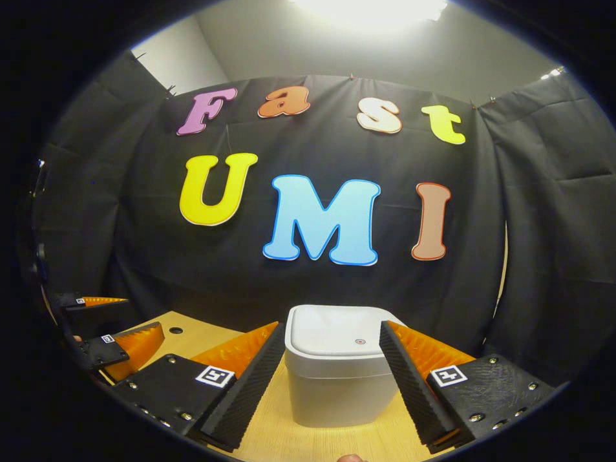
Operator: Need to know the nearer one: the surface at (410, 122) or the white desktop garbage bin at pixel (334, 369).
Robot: the white desktop garbage bin at pixel (334, 369)
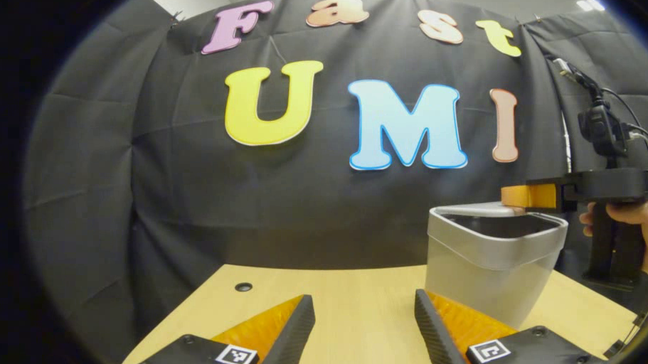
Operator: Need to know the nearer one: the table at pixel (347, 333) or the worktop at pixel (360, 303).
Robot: the table
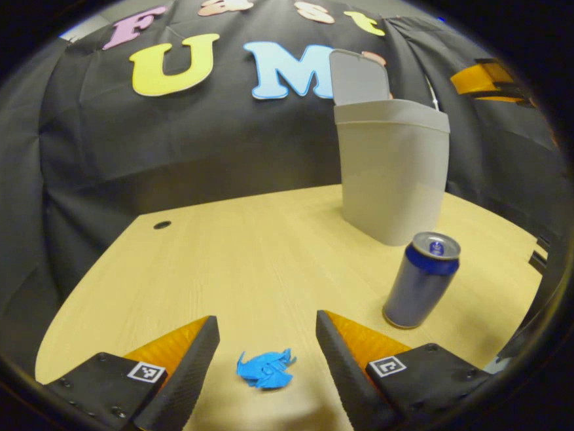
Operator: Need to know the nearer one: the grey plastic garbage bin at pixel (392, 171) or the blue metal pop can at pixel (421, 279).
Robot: the blue metal pop can
